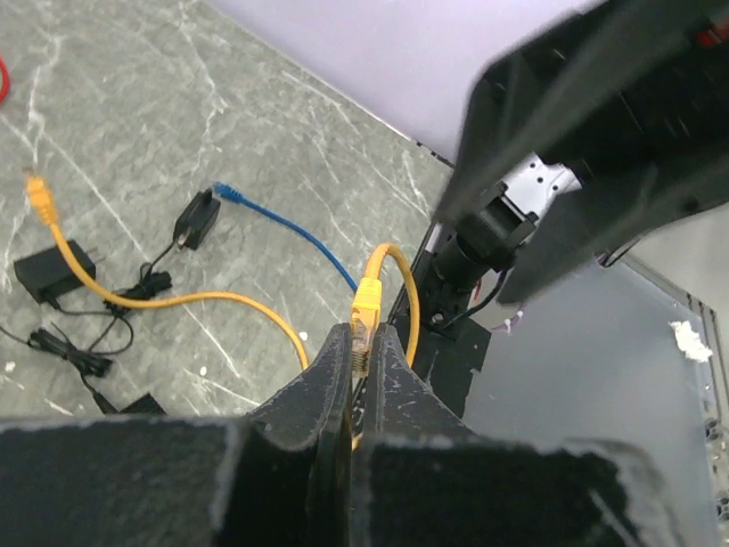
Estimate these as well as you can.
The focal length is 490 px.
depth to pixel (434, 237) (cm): 68.6
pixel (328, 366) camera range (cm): 10.5
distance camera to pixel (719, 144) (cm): 18.2
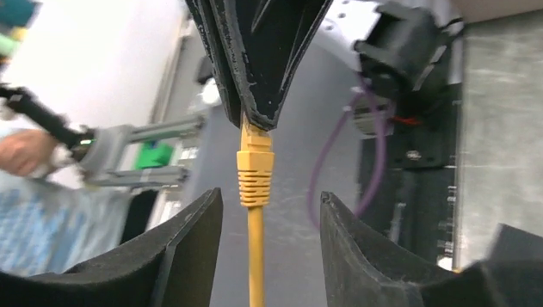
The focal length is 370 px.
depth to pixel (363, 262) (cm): 7.6
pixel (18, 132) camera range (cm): 80.6
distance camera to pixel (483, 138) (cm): 41.9
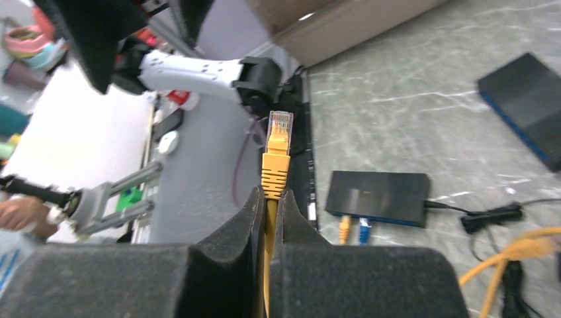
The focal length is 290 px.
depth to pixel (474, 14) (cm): 45.1
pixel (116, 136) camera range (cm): 255.8
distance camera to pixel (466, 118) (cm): 39.3
